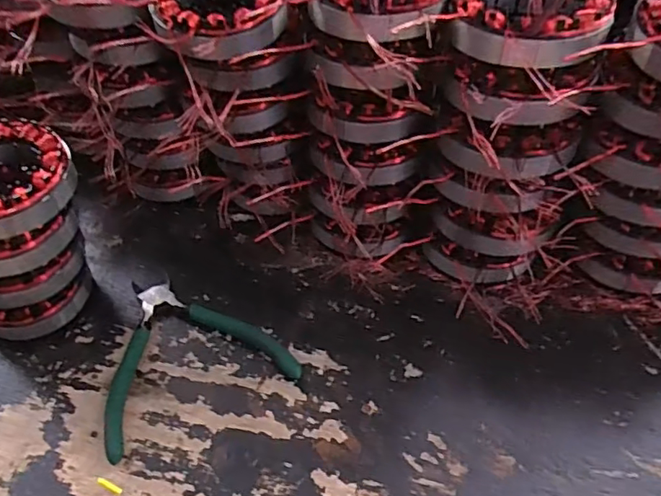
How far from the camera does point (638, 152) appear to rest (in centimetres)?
34.5

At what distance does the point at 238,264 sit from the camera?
0.453m

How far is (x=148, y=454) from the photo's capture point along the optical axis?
340 mm

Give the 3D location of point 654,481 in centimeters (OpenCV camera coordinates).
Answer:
(19.2, 14.0, 34.2)

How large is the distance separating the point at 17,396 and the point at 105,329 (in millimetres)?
76

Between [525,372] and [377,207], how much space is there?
152 millimetres

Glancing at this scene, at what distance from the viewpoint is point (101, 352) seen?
391mm

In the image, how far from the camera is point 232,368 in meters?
0.385

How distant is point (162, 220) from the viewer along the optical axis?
0.480 m

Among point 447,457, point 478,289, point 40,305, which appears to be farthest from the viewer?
point 478,289

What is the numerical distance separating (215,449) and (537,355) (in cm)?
22.9

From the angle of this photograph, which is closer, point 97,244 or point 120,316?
point 120,316

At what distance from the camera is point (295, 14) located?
385mm

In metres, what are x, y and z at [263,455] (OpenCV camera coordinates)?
(-0.043, 0.133, 0.345)

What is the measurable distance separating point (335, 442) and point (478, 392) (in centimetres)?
10.3

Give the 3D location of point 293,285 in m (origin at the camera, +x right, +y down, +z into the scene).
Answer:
(-0.030, 0.030, 0.437)

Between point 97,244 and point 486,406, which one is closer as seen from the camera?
point 486,406

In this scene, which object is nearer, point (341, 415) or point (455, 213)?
point (341, 415)

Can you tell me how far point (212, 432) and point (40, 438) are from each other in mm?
115

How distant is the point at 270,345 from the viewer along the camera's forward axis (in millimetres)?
396

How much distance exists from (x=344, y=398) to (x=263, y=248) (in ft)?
0.492

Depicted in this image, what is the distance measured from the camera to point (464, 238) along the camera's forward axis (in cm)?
40.3

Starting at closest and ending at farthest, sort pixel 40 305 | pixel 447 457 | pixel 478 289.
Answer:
pixel 447 457 → pixel 40 305 → pixel 478 289
